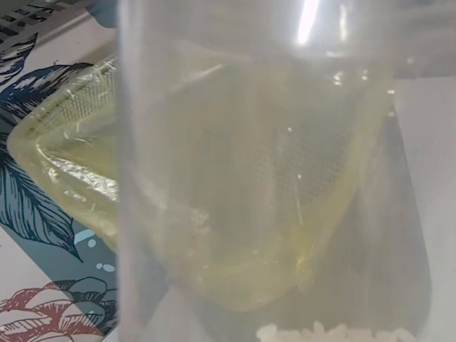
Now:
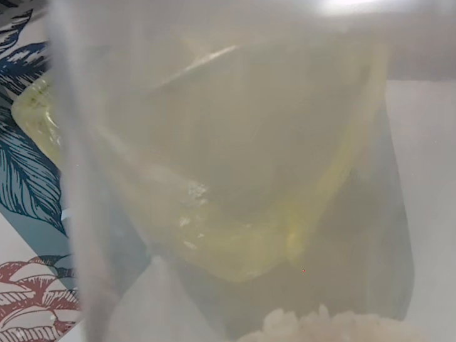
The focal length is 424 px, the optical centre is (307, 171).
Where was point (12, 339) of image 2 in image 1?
out of view
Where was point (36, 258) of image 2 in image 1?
[51, 283]
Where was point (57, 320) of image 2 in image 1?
out of view
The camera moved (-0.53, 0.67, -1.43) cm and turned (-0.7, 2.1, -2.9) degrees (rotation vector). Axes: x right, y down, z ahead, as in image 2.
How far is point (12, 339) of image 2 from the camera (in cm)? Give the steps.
Match in image 1: out of view, so can't triangulate
Estimated depth ≈ 54.6 cm
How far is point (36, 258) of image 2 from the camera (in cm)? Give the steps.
Match in image 1: (51, 283)
Lens distortion: small, but non-square pixels can throw off triangulation
Estimated depth ≈ 55.6 cm
